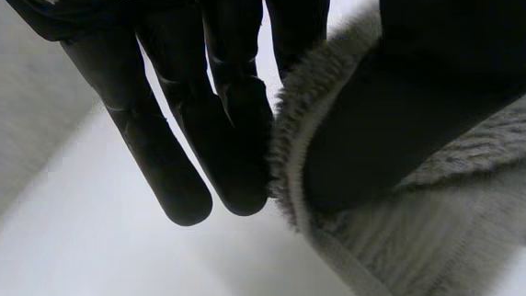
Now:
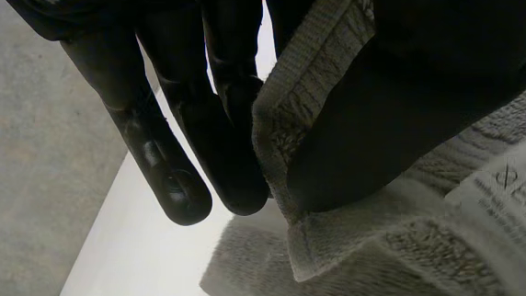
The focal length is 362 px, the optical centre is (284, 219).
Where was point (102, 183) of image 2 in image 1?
[43, 152]
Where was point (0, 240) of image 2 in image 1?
out of view
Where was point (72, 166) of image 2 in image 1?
[9, 125]
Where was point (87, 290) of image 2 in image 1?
out of view
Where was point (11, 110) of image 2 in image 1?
out of view
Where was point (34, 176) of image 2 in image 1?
out of view
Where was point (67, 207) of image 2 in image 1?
out of view
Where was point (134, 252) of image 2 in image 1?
[63, 251]
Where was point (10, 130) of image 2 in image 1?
out of view
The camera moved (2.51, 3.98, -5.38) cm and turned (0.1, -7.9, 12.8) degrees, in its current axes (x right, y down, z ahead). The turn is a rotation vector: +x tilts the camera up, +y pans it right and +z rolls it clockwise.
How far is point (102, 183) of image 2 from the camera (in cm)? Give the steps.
Same point in image 1: (43, 152)
Lens distortion: small
Without the rotation = (43, 152) rotated by (-0.1, 7.9, -12.8) degrees = (101, 203)
Shift in y = 203 - 183 = 20 px
Pixels from centre = 203 - 219 = -16 px
Depth = (focal length · move down - pixels from centre · move ahead) / shift = (362 · 3.98 - (-16) · (-5.38)) / 20 = (1440.76 - 86.08) / 20 = 1354.68 / 20 = 67.7 cm
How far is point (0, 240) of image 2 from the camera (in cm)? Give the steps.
Same point in image 1: out of view, so can't triangulate
Depth by eye ≈ 59.4 cm
